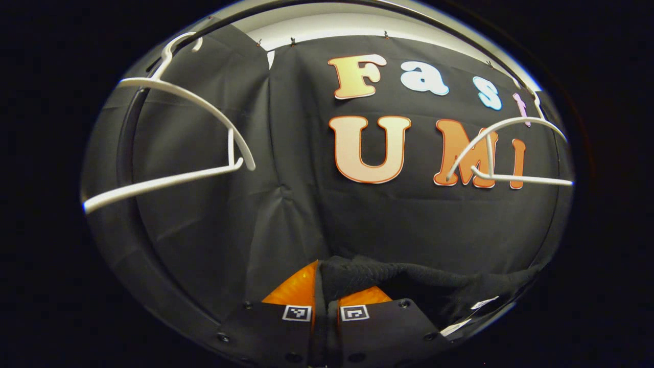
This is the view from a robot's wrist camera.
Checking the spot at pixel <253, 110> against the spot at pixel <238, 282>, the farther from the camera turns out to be the spot at pixel <253, 110>.
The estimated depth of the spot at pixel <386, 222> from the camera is 679 millimeters.
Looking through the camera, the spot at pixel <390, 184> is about 638 millimeters away.
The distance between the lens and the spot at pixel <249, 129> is 552 millimeters.
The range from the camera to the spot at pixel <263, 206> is 596 millimeters.
